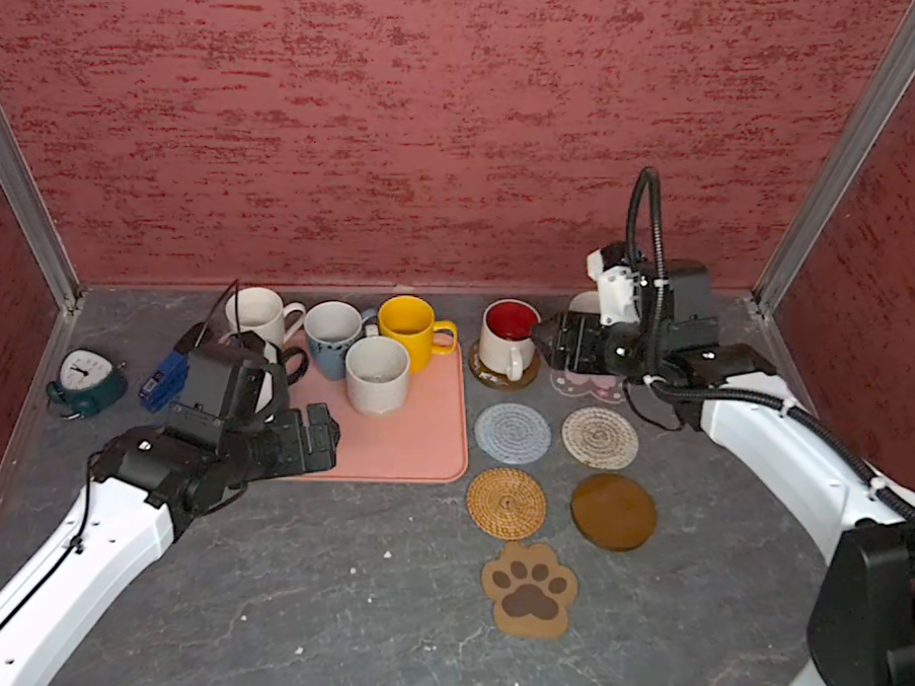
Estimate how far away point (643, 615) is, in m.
0.896
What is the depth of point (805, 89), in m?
0.983
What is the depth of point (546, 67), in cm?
95.2
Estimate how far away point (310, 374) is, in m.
1.114
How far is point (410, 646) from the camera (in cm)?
86.9
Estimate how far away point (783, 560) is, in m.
0.939
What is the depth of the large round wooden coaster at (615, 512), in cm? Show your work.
Opposite edges: (615, 473), (615, 551)
True size ≈ 10.7 cm
Size in the image = 551 − 473 = 78 px
Focal length ≈ 730 px
Depth = focal length × true size / size in the image = 730 × 10.7 / 78 = 100.1 cm
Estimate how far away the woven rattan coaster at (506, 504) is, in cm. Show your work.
Opposite edges: (479, 476), (533, 531)
True size ≈ 10.1 cm
Size in the image = √((533 − 479)² + (531 − 476)²) = 77 px
Depth = focal length × true size / size in the image = 730 × 10.1 / 77 = 95.8 cm
